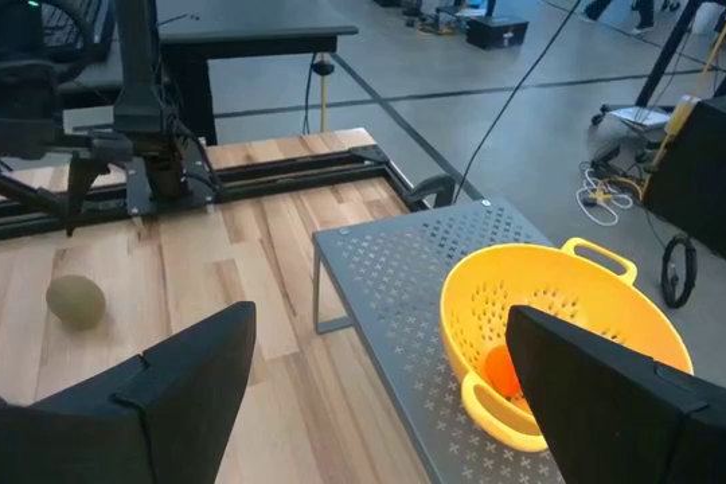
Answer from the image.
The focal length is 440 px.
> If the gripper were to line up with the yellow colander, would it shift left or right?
That's right.
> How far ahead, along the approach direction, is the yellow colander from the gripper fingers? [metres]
0.214 m forward.
